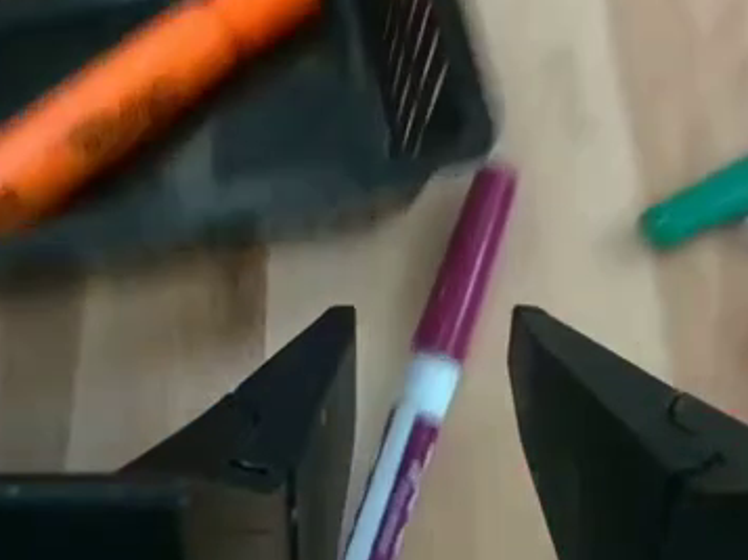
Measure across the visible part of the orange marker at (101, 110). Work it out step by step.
Real size ≈ 2.1 cm
Edges: (76, 74), (129, 150)
Apparent size = √((129 - 76)² + (150 - 74)²) = 93 px
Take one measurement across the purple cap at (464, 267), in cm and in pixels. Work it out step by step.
Real size ≈ 4.5 cm
Edges: (438, 353), (496, 164)
Apparent size = √((496 - 438)² + (353 - 164)²) = 198 px
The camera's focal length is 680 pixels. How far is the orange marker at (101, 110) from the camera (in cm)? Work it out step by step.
Depth = focal length × real size / apparent size = 680 × 2.1 / 93 = 15.4 cm
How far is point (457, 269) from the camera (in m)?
0.145
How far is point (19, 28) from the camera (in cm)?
18.2
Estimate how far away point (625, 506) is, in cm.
6.8
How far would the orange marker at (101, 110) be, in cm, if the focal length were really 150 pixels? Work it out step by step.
Depth = focal length × real size / apparent size = 150 × 2.1 / 93 = 3.4 cm
